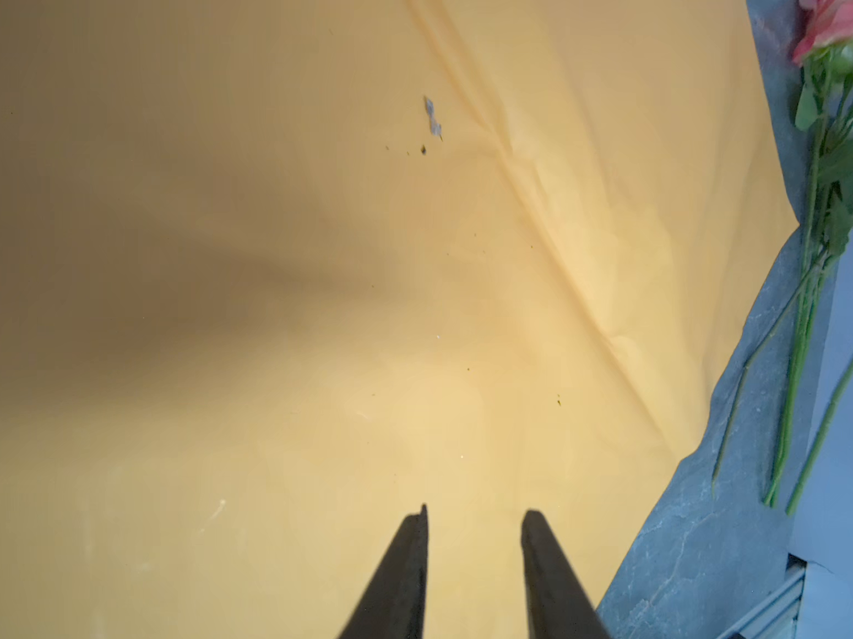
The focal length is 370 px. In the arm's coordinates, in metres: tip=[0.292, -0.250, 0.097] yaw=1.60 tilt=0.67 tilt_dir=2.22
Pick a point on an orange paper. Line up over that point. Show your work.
Orange paper: pixel (275, 287)
Where the gripper would land: (359, 434)
Error right in the image ~ -0.030 m
Error up in the image ~ 0.060 m
Image right, in the arm's axes = (cos(yaw), sin(yaw)) = (cos(1.60), sin(1.60)) = (-0.029, 1.000)
Image up, in the arm's axes = (-sin(yaw), cos(yaw)) = (-1.000, -0.029)
Move = error right * image right + error up * image up = -0.030 * (-0.029, 1.000) + 0.060 * (-1.000, -0.029) = (-0.059, -0.032) m
Target = tip + move = (0.292, -0.250) + (-0.059, -0.032) = (0.233, -0.282) m
Distance to move = sqrt((-0.059)**2 + (-0.032)**2) = 0.067 m
Lined up before the move (within 0.02 m)? 0.067 >= 0.02, so no
